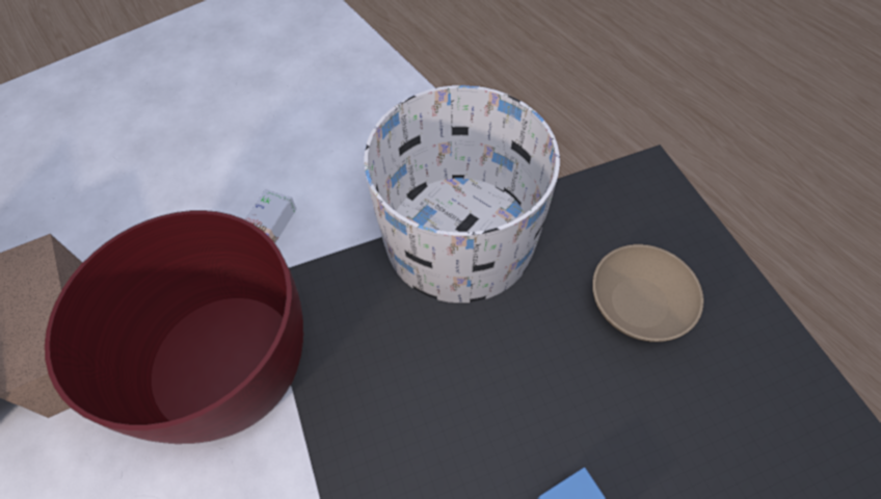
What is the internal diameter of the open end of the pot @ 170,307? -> 16.1 centimetres.
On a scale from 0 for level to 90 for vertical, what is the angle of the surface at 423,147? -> 87 degrees.
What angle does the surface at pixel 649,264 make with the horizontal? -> 45 degrees.
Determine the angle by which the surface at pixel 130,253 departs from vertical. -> 3 degrees.
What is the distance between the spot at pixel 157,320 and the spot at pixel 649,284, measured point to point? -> 43.8 centimetres.
